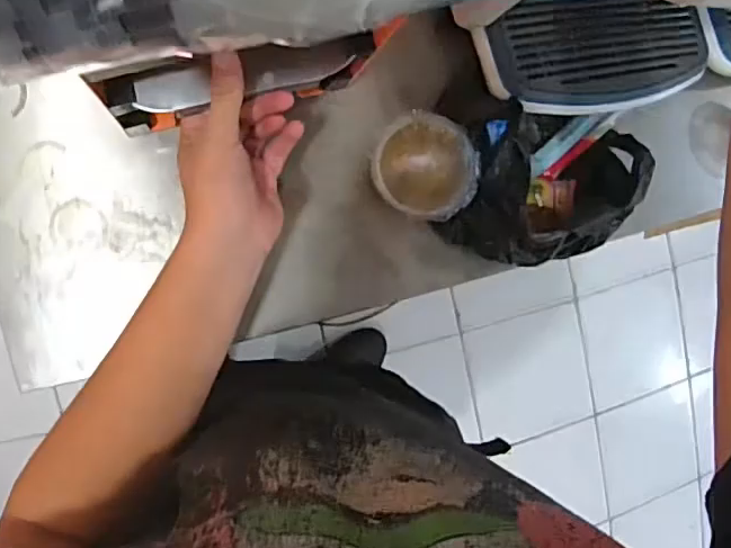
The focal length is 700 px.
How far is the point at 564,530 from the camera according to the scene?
0.308 metres

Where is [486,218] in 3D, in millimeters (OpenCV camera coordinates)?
(115, -52, 654)

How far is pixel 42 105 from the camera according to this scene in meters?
0.607

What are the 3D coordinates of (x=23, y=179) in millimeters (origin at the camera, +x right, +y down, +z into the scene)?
(-328, -88, 606)

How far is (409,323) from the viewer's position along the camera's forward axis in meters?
1.528

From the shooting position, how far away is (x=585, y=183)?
0.701 meters

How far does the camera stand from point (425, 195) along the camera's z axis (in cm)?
59.2

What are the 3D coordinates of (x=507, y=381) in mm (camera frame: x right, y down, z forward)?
(333, 253, 1600)

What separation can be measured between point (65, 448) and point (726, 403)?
0.369 metres

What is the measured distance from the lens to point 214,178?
1.416ft

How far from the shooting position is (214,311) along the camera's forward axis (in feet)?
1.416

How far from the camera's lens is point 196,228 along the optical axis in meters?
0.433

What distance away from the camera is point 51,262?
0.619 m
